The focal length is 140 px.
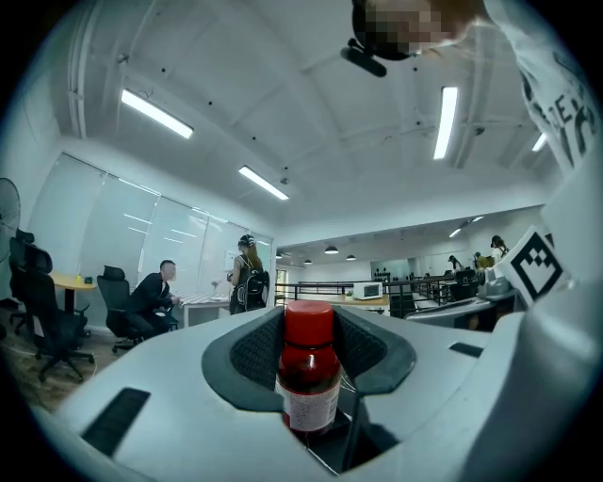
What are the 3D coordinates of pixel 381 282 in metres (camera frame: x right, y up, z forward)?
(1.335, -0.749, 2.246)

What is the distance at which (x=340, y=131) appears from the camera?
2354 millimetres

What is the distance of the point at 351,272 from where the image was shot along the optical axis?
219.41 inches

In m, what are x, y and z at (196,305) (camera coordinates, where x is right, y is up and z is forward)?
(-1.342, -0.820, 1.435)

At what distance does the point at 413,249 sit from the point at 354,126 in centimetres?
531.6

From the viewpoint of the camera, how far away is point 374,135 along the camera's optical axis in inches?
91.15

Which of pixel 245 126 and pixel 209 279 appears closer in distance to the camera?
pixel 245 126

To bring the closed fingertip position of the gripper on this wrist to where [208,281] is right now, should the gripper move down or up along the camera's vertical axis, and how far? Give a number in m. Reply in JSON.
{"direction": "down", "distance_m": 0.788}

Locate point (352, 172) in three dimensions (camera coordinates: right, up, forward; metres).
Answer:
(1.268, 1.758, 3.409)

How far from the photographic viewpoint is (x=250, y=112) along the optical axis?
1935 mm

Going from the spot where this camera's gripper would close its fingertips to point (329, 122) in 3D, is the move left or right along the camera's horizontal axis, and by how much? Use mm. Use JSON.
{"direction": "right", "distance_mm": 458}

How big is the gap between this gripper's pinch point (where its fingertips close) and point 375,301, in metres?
2.351

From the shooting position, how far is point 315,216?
401.0cm

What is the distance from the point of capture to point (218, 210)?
114.56 inches

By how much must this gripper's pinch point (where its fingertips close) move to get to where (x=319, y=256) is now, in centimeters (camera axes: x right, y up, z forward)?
(66.6, -66.2, 595.1)

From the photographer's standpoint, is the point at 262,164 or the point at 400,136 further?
the point at 262,164

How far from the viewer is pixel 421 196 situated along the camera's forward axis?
8.714 feet

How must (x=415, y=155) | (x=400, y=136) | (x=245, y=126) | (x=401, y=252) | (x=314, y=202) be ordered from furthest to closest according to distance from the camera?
(x=401, y=252), (x=314, y=202), (x=415, y=155), (x=245, y=126), (x=400, y=136)

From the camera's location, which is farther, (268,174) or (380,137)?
(268,174)

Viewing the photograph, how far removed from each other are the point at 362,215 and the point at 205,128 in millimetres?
3872

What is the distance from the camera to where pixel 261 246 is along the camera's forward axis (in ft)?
12.964

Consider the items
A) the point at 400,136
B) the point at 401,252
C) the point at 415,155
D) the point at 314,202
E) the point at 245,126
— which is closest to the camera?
the point at 400,136

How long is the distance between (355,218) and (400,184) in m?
1.421

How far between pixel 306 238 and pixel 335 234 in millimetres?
849

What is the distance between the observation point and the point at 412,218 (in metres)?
2.691

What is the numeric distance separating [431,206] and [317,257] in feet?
14.652

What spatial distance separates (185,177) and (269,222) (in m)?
2.549
